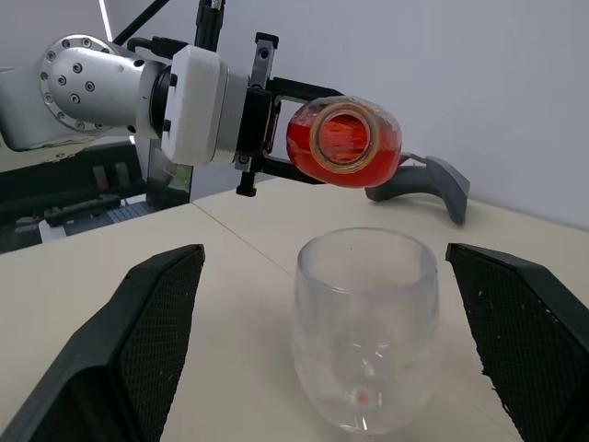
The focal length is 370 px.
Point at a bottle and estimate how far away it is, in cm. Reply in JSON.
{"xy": [342, 138], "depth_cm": 18.8}
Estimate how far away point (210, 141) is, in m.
0.19
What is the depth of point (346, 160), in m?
0.19
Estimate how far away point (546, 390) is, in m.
0.07
